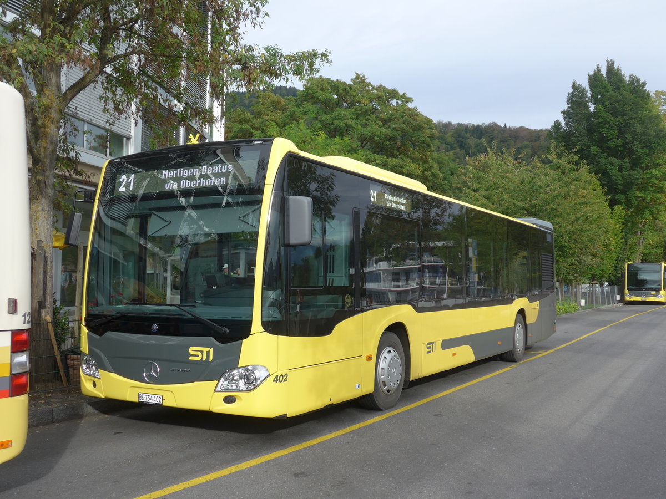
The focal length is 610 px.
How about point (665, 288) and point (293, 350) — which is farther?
point (665, 288)

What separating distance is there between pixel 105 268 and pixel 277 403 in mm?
2417

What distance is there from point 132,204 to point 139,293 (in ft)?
3.18

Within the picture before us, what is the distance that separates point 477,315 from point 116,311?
646 cm

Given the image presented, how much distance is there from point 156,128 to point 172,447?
7148 millimetres

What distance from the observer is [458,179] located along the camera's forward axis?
4575 centimetres

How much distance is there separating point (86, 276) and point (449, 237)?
220 inches

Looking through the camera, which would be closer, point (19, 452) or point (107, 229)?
point (19, 452)

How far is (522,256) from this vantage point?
43.5 ft

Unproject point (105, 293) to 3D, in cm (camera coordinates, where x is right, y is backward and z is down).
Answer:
(-242, -651, 47)

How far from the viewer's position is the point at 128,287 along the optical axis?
6.39 metres

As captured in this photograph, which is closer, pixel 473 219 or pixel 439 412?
pixel 439 412

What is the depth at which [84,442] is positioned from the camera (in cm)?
620

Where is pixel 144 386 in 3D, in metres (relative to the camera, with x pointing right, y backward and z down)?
(-1.88, -6.12, 1.37)

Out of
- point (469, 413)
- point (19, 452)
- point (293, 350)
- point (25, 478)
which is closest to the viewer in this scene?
point (19, 452)

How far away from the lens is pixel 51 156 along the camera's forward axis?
8.68m

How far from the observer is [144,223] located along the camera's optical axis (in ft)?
21.0

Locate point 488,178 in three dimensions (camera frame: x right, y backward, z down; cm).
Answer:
(814, -3209, -374)

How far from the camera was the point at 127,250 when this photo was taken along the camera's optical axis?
6438 mm

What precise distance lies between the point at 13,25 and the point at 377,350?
25.0 ft

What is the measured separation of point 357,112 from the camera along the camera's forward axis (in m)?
37.5

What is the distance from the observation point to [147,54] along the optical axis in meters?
10.2

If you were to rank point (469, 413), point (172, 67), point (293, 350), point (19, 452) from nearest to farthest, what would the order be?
point (19, 452) → point (293, 350) → point (469, 413) → point (172, 67)
